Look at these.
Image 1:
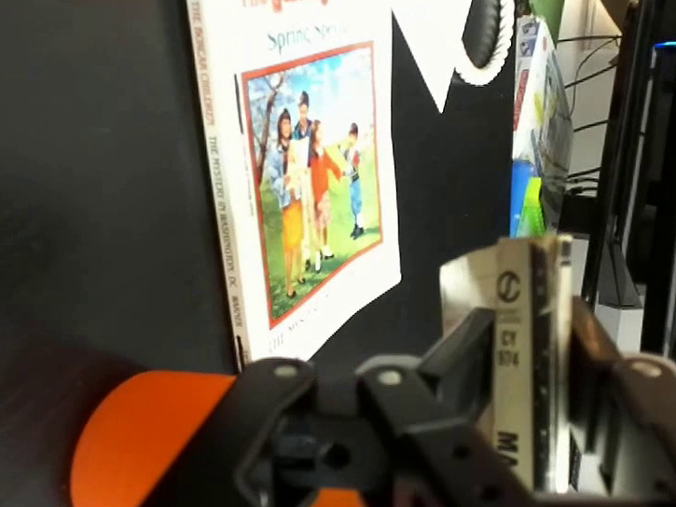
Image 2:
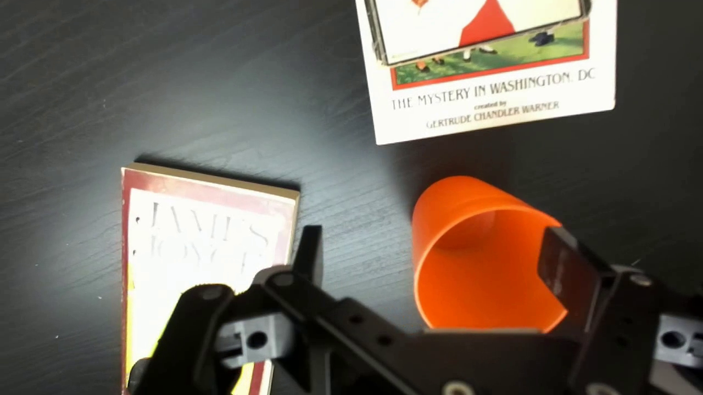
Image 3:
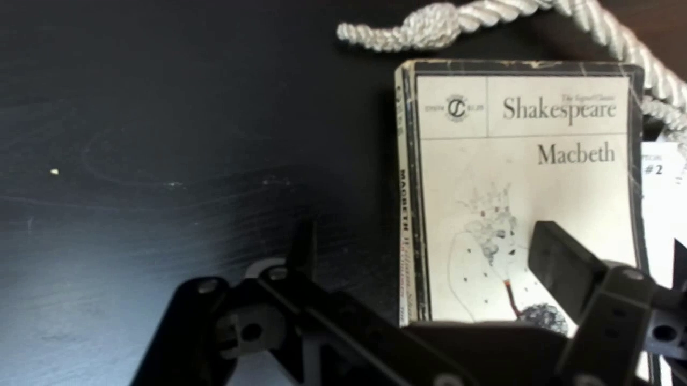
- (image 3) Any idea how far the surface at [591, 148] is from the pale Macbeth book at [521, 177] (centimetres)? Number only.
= 3.5
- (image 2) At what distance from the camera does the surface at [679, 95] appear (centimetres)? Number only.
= 24.1
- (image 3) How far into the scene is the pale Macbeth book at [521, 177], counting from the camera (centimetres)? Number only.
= 15.9
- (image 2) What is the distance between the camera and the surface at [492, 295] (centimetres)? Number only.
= 22.3
